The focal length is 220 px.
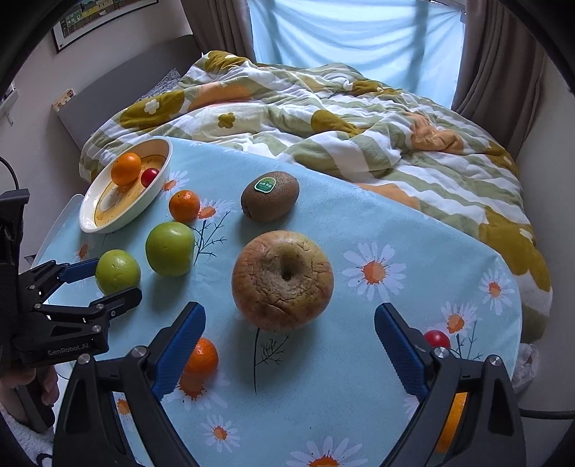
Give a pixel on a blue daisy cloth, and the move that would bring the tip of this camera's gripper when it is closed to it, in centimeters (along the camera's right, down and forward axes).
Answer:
(323, 377), offset (2.7, 6.8, 2.1)

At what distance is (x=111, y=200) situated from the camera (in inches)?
11.07

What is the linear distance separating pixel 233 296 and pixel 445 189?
57.7cm

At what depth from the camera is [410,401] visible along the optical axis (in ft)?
0.418

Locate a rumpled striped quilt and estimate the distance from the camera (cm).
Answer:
(341, 119), 56.3 cm

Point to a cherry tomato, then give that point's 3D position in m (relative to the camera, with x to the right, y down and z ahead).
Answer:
(436,338), at (0.116, 0.073, 0.132)

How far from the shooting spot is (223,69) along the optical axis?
0.753 m

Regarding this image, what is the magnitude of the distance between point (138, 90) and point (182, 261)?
56.99 inches

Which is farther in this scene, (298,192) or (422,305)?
(298,192)

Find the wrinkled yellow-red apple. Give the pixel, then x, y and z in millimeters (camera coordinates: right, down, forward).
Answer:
[282, 280], at (-4, 22, 139)

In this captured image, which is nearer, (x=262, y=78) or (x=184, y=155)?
(x=184, y=155)

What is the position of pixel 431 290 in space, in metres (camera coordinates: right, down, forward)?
(0.136, 0.042, 0.174)

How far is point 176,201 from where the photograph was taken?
0.220 meters

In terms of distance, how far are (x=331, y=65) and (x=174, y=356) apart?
1332 mm

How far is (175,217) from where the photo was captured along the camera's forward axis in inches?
8.99

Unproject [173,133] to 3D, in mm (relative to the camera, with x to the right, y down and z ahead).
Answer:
(-428, -419, 667)

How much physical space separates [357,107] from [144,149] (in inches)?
29.17

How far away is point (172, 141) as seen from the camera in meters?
0.358

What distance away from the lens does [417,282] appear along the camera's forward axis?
180 millimetres

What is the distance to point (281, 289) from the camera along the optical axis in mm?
133

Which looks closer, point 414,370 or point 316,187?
point 414,370

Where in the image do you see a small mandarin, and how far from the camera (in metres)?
(203, 356), 0.142 metres
